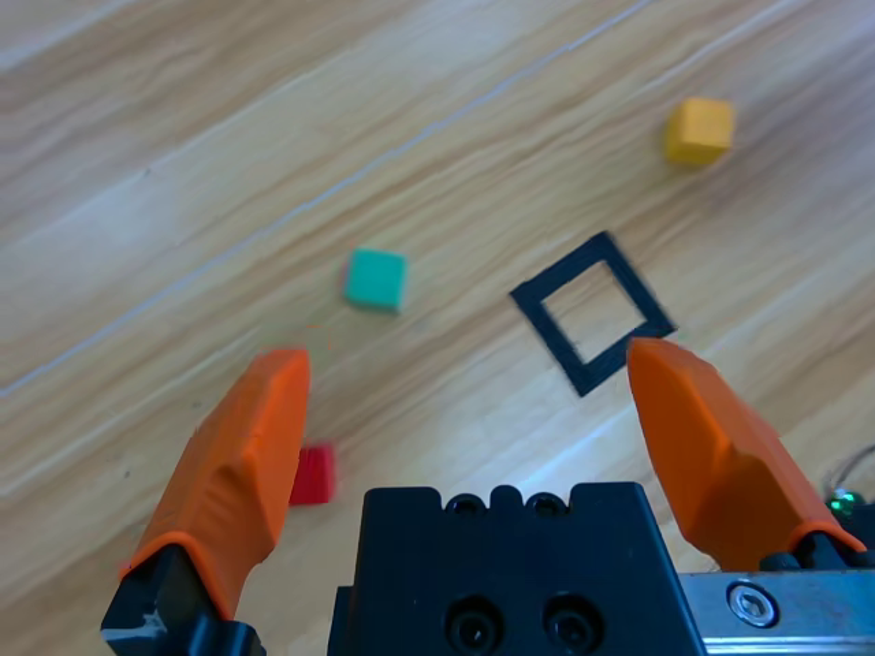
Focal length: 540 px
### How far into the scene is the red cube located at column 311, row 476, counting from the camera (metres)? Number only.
0.384

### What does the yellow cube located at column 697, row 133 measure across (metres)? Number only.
0.052

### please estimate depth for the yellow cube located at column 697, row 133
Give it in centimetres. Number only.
42.5

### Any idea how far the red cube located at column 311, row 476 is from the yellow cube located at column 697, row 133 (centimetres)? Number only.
39.9

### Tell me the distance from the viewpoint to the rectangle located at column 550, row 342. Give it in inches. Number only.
17.2

